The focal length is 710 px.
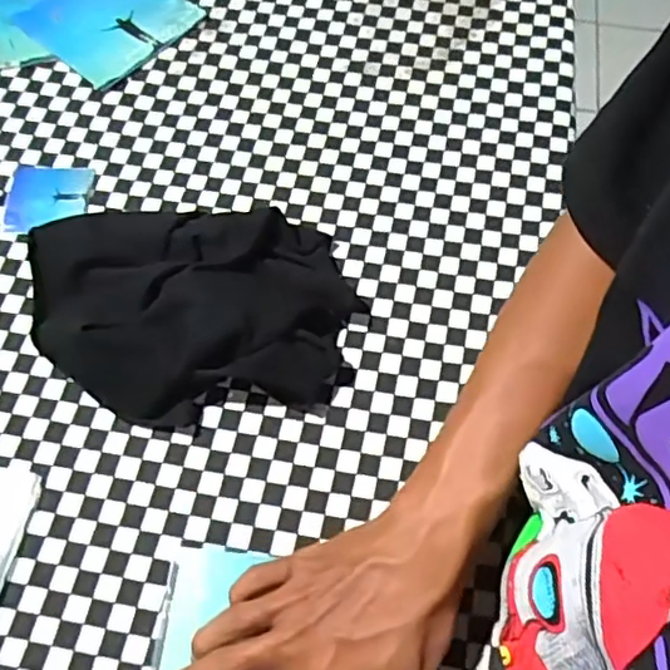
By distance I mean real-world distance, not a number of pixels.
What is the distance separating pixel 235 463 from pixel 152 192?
0.23m

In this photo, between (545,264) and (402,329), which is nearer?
(545,264)

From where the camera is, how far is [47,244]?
1.629ft

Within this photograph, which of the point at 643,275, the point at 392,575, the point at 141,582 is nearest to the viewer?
the point at 643,275

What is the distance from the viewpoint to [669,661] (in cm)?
20.7

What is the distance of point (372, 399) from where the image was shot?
1.549ft

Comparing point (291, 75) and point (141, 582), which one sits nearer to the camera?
point (141, 582)

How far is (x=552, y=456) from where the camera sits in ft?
1.01

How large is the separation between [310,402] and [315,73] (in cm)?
30.4

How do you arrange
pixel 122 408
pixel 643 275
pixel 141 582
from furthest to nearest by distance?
pixel 122 408
pixel 141 582
pixel 643 275

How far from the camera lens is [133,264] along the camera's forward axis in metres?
0.50

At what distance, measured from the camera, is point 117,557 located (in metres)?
0.43

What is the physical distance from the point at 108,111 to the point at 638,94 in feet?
1.44

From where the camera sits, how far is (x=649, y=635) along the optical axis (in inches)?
8.44

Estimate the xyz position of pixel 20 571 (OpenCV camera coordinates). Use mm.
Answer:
(-188, 142, 430)

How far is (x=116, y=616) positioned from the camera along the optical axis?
41.8 centimetres

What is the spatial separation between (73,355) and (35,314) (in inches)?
1.89

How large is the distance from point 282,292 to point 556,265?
187mm

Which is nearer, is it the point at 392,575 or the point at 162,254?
the point at 392,575

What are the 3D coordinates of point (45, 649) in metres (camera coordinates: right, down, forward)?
(-0.165, 0.180, 0.411)

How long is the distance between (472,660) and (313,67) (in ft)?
1.56

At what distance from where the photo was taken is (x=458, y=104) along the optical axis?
58.7 cm

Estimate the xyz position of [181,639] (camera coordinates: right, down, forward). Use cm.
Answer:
(-8.7, 17.3, 40.8)
